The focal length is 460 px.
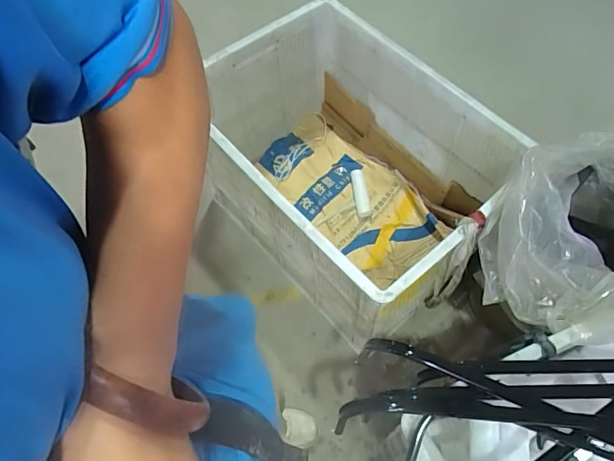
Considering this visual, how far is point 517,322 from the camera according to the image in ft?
3.127

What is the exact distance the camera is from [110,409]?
7.92 inches

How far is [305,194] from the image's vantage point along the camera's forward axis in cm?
157.4

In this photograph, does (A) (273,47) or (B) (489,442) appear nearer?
(B) (489,442)

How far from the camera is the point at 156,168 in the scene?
0.256 m

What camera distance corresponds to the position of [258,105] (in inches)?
55.41

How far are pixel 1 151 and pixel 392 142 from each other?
1444 millimetres

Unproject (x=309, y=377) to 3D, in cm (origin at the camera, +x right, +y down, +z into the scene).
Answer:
(1.1, 40.8, 127.3)

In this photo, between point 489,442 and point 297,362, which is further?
point 297,362

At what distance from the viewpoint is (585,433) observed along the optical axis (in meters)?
0.725

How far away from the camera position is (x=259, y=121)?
1418mm

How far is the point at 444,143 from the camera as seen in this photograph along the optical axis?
4.424 ft

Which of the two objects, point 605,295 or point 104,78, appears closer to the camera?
point 104,78

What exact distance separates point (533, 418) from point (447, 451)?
0.325 m

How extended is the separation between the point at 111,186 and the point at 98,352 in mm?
90

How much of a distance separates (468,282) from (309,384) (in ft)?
1.915

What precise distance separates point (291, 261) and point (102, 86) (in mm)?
1125

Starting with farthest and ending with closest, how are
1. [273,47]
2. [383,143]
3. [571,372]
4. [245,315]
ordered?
[383,143], [273,47], [571,372], [245,315]

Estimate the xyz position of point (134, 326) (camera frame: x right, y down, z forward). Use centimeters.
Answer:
(-8.1, 4.5, 22.3)

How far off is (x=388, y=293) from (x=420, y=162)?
0.721m

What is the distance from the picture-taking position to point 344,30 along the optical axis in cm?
140.7

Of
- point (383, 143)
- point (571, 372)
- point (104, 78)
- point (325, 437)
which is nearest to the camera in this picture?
point (104, 78)

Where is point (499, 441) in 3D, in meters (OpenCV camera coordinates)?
(0.375, 0.411, 0.862)
